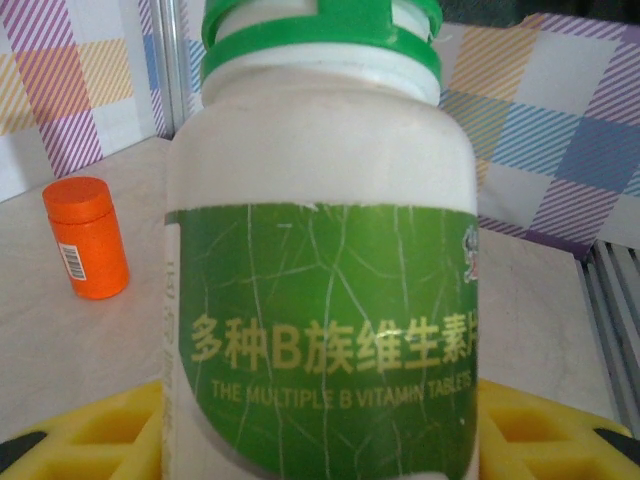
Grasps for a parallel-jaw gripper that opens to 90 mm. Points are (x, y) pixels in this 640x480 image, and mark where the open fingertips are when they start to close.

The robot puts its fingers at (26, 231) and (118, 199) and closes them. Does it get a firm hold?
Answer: Yes

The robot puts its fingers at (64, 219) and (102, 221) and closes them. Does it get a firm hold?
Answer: No

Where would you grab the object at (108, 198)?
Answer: [[36, 229], [126, 211]]

